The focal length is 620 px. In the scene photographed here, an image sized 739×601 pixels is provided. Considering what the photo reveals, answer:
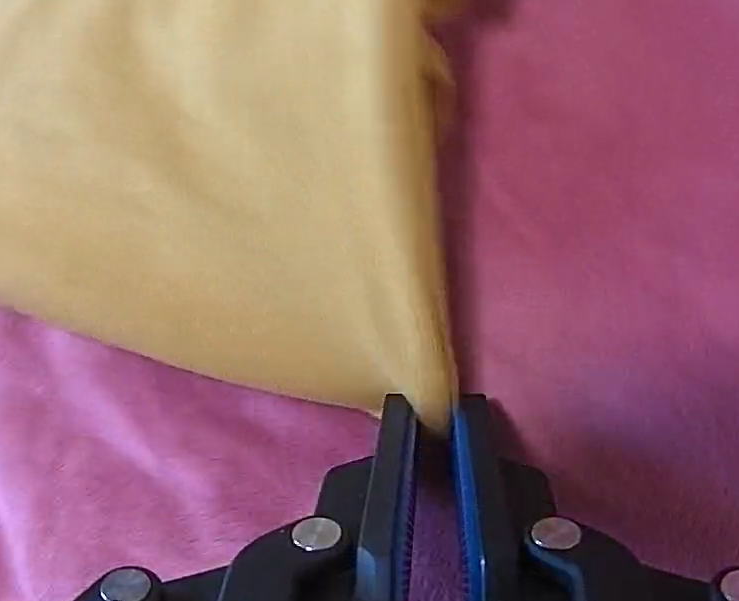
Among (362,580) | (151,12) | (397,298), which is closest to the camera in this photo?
(362,580)

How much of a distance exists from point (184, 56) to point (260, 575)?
132mm

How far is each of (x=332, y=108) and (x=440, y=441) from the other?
7.4 cm

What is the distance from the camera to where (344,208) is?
0.412 feet

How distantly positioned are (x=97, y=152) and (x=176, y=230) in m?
0.039

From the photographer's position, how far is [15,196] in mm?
160

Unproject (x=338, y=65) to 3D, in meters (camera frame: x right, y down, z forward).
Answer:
(-0.008, -0.053, 0.133)

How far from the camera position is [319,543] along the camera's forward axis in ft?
0.250

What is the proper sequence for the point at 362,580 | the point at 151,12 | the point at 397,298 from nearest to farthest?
the point at 362,580, the point at 397,298, the point at 151,12

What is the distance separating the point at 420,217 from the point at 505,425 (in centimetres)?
4.5

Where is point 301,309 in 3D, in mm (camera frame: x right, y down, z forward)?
(-14, 2, 125)

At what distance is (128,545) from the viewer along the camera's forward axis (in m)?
0.137

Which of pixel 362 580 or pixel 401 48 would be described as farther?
pixel 401 48

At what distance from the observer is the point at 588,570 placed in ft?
0.223

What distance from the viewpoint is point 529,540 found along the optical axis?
0.076m

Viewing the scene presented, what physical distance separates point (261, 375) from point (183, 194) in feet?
0.153

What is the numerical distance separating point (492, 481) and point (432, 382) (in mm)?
28

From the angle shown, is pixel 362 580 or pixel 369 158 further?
pixel 369 158

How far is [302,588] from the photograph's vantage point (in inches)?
2.79

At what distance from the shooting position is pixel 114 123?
0.152 meters

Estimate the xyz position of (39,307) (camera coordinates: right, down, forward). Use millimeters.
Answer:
(-94, 4, 157)

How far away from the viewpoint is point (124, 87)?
155 mm
